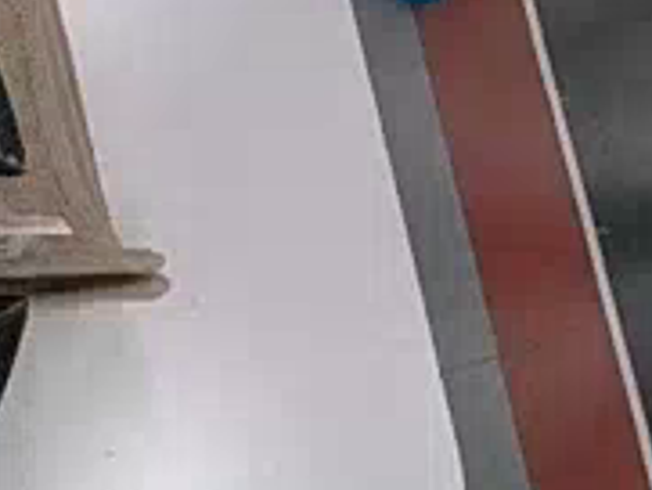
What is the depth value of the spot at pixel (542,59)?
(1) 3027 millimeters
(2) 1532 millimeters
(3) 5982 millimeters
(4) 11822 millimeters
1
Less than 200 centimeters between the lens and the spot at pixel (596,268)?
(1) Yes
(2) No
2
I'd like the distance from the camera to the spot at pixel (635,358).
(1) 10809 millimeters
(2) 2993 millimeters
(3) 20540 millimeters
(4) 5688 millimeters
2
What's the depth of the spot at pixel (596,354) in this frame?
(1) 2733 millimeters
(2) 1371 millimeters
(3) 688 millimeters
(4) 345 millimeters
1
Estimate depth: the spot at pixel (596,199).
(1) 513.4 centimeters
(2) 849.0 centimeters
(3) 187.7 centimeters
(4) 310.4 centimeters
4
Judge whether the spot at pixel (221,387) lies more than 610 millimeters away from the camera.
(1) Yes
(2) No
2
